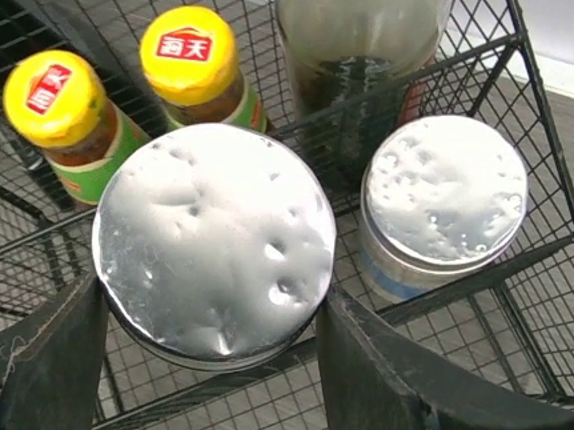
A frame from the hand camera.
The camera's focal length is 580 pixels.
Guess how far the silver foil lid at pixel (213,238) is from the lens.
13.1 cm

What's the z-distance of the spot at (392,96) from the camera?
22.8 cm

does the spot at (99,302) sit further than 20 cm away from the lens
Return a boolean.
false

